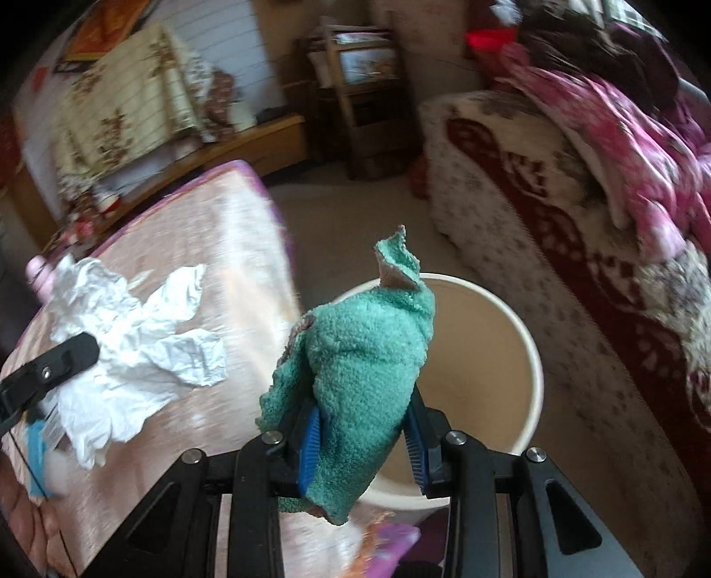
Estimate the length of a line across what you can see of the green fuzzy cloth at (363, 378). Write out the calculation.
True size: about 5.5 cm
Opposite edges: (288, 342), (410, 401)
Size in pixels = sqrt((410 - 288)^2 + (401 - 342)^2) = 136 px
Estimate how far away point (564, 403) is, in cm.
49.1
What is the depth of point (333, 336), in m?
0.099
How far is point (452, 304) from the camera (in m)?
0.334
